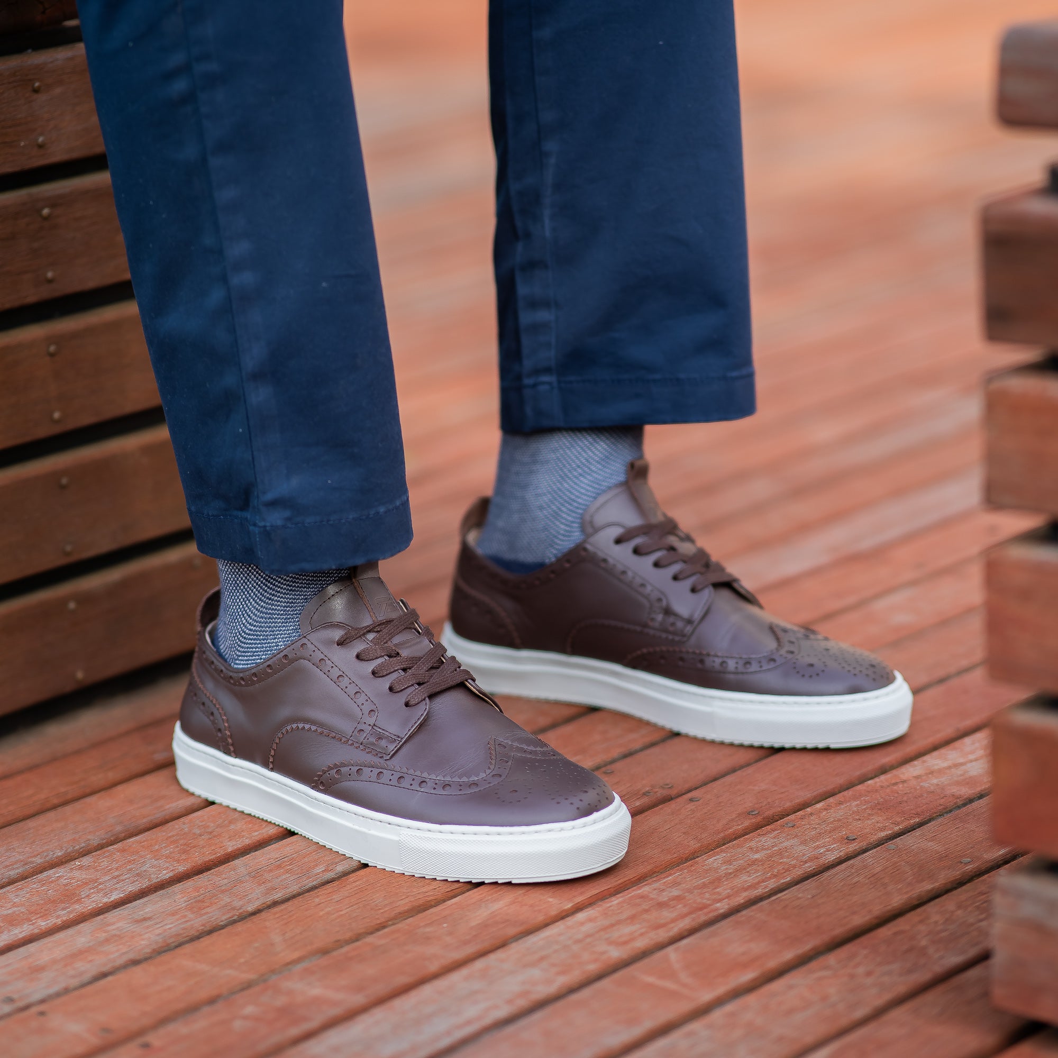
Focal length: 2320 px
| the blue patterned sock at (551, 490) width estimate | 0.08m |
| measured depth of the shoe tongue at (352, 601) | 1.28m |
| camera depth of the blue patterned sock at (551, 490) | 1.41m |
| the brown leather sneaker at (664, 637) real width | 0.11m |
